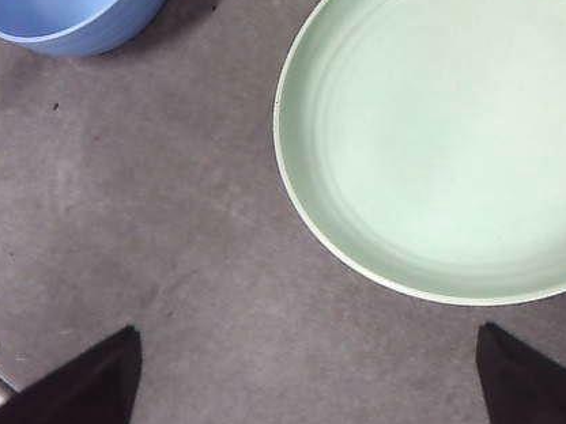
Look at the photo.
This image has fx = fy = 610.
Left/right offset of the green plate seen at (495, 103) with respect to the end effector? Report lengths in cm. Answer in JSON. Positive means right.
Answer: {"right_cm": 9.5}
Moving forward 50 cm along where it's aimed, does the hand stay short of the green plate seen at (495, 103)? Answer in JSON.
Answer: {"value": false}
